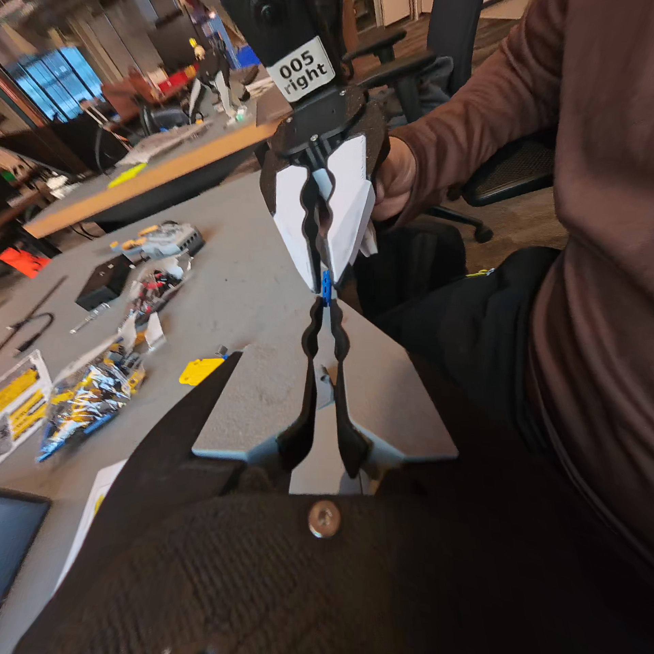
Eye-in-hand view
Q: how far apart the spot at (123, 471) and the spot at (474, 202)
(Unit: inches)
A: 14.4 in
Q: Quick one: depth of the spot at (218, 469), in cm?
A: 6.1 cm
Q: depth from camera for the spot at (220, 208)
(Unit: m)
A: 0.537 m
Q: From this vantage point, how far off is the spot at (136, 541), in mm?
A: 50 mm
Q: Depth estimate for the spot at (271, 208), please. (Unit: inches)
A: 7.1 in
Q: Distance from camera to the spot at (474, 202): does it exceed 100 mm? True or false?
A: true
